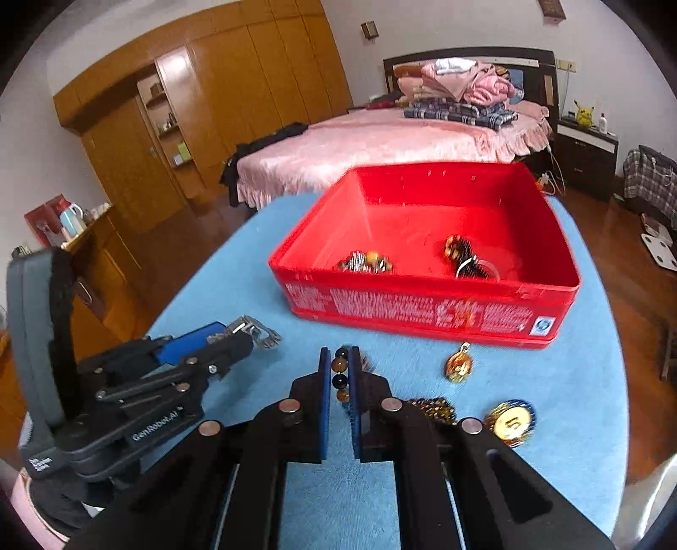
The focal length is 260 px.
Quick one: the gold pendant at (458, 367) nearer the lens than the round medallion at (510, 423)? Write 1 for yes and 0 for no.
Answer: 0
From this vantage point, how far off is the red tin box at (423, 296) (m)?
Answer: 0.167 m
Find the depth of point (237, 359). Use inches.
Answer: 6.2 in
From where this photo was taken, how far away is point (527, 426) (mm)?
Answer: 118 mm
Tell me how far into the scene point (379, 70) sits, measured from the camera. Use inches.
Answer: 89.5 in
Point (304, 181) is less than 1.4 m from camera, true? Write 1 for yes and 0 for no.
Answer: 1
